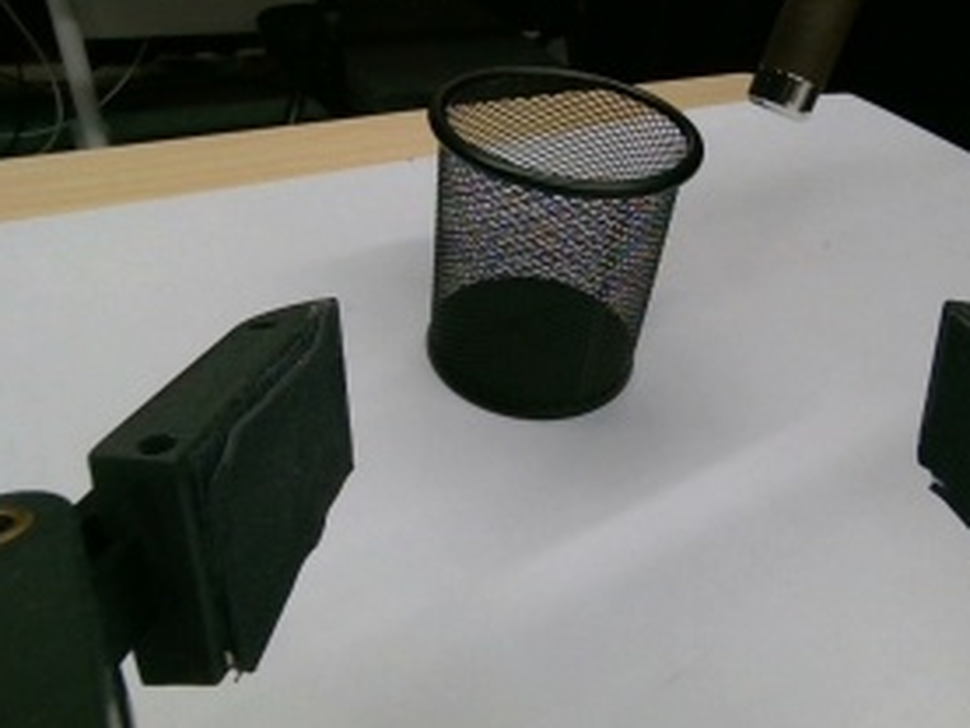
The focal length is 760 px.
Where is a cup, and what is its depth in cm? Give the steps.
Location: (569, 155)
Endpoints: (565, 71), (565, 414)
Size in pixels = 414 - 71 = 343 px
Real size ≈ 12.6 cm
Depth = focal length * real size / size in pixels = 760 * 12.6 / 343 = 27.9 cm
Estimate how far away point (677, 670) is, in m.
0.213
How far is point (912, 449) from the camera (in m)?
0.300
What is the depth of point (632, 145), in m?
0.279
